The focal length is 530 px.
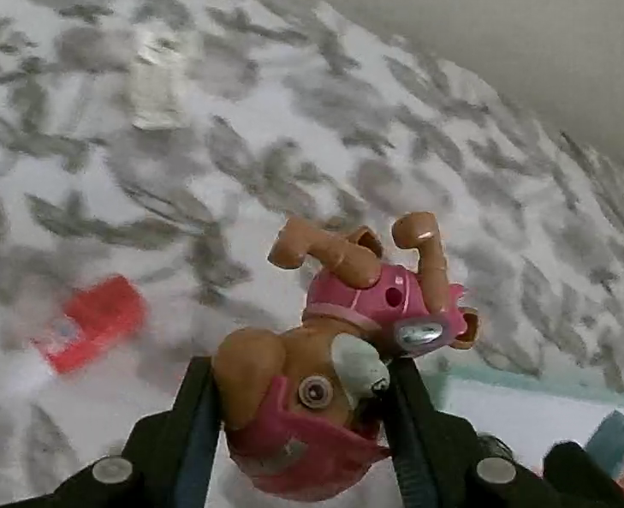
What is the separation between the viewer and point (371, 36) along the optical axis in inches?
15.51

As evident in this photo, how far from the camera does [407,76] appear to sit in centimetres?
38.5

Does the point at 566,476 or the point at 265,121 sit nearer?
the point at 566,476

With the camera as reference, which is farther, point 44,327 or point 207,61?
point 207,61

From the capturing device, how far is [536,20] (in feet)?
1.325

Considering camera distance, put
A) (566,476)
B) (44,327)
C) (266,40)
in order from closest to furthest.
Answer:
1. (566,476)
2. (44,327)
3. (266,40)

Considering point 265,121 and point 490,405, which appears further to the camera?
point 265,121

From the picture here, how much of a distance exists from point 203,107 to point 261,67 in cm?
5.8

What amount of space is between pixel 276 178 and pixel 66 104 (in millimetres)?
131

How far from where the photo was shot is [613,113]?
45.9 cm

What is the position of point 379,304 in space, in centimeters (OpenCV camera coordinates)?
(1.6, 1.2, 12.4)

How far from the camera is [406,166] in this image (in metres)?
0.340

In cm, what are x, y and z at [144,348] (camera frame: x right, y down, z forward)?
(-7.7, 4.4, 23.2)

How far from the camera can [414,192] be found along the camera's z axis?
33.3 cm

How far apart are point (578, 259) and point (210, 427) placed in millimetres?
347

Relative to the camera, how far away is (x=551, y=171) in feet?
1.316

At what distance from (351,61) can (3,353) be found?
0.302 meters

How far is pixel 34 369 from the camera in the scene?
0.686 ft

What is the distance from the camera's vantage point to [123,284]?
222 millimetres

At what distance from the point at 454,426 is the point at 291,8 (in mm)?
362

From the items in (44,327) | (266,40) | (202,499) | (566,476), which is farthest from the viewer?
(266,40)

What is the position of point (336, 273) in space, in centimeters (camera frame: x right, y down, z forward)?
(0.6, 0.5, 12.3)

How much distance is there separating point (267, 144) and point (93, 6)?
16.2 cm
